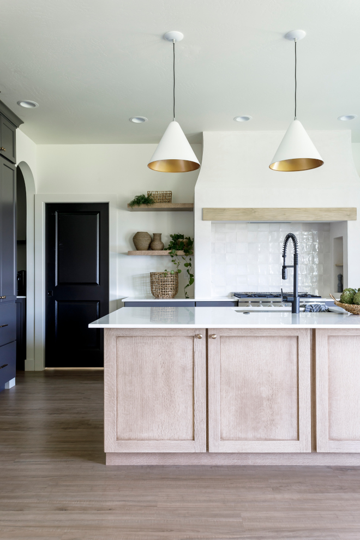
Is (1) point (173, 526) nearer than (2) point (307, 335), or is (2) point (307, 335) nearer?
(1) point (173, 526)

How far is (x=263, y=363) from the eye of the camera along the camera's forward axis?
2211 mm

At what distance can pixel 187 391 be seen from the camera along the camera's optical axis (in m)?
2.22

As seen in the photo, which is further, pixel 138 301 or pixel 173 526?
pixel 138 301

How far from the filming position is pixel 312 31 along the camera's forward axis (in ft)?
8.27

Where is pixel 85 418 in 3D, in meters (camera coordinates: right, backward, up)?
(-0.75, -3.02, -1.18)

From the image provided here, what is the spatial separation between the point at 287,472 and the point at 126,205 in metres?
3.47

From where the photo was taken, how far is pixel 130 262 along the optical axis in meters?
4.76

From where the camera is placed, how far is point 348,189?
425cm

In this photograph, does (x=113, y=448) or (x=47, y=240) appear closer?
(x=113, y=448)

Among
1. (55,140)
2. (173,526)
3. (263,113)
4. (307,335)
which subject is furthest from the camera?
(55,140)

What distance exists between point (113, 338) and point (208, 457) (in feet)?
3.00

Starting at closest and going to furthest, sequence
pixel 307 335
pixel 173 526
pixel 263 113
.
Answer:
pixel 173 526
pixel 307 335
pixel 263 113

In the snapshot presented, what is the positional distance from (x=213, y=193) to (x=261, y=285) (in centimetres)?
129

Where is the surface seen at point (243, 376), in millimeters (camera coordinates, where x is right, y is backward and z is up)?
(371, -2215, -623)

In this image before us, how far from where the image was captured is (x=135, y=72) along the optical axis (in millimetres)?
3016

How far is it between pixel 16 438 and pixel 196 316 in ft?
5.05

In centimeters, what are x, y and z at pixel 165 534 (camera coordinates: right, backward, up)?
(-6, -164, -115)

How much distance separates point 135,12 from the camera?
2.33 meters

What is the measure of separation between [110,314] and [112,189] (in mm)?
2562

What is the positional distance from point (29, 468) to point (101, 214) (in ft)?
10.3

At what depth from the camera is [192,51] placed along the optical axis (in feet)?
8.98

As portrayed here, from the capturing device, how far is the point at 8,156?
149 inches
